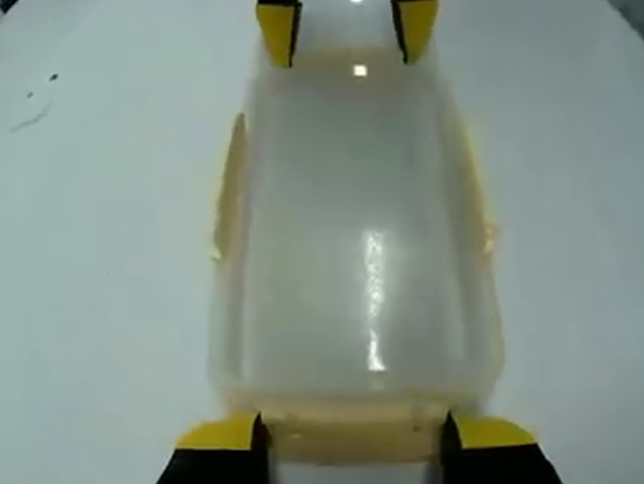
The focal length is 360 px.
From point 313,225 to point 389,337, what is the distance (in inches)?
2.29

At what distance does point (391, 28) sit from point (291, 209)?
6.21 inches

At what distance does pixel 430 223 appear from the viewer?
153 mm

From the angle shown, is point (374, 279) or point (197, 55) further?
point (197, 55)

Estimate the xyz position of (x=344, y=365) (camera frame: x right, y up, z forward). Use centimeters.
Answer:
(0.8, -4.7, 13.2)

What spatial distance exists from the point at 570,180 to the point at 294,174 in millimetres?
144

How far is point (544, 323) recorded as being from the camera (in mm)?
130

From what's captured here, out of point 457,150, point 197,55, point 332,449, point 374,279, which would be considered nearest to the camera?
point 332,449

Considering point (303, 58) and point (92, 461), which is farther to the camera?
point (303, 58)

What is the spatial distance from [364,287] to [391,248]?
0.021 m

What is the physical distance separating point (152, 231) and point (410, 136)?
5.43 inches

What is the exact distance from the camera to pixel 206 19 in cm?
24.5

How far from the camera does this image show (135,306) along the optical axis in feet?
0.493

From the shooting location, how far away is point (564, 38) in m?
0.210

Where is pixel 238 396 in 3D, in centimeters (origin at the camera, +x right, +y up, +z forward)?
(-3.4, -6.0, 13.0)

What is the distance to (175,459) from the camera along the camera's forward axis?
0.076m

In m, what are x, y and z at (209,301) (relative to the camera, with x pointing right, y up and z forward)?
(-0.048, -0.025, 0.148)

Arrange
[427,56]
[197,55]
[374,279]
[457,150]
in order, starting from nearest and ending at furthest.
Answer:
[374,279] → [457,150] → [427,56] → [197,55]

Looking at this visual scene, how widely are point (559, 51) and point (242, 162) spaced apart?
24.5 centimetres

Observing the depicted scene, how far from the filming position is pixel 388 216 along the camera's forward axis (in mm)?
156

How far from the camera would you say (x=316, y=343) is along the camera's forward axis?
0.137m

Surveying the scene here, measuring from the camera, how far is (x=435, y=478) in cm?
11.0
